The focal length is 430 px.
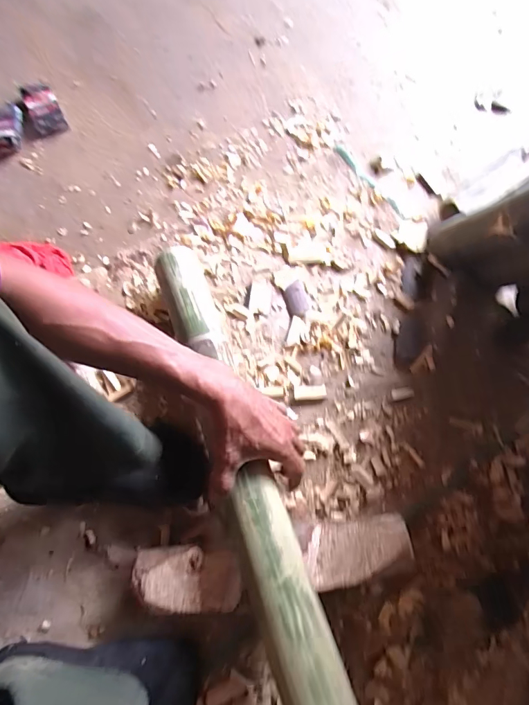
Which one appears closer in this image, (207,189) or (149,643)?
(149,643)

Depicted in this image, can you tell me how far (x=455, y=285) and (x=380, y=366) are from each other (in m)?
0.191

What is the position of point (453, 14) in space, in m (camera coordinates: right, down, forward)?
(0.398, -0.714, 0.903)

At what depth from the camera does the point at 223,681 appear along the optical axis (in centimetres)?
50.9

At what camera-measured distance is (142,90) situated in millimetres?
849

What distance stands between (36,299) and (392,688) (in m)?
0.569

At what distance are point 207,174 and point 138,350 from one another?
0.478 m

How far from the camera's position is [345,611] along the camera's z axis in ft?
1.741

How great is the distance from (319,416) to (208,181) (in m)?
0.468

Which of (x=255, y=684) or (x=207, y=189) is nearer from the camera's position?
(x=255, y=684)

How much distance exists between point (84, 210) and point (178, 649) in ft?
2.240

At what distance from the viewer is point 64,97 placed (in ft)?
2.854

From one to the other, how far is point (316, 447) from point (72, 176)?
2.095ft

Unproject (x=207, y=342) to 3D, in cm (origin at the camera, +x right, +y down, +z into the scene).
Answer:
(-7.7, -1.3, 57.4)

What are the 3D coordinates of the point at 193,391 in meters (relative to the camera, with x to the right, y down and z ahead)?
(-0.073, 0.040, 0.442)

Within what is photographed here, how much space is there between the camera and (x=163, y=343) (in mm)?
440

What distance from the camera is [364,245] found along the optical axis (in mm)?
714

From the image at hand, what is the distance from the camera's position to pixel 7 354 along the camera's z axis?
0.836 ft

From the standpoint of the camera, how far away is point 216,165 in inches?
30.94

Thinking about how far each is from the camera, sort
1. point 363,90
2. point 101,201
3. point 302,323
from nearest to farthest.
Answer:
1. point 302,323
2. point 101,201
3. point 363,90

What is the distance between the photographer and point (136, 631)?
0.521 m

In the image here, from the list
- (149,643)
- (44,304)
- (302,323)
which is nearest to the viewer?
(44,304)

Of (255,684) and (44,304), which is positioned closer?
(44,304)
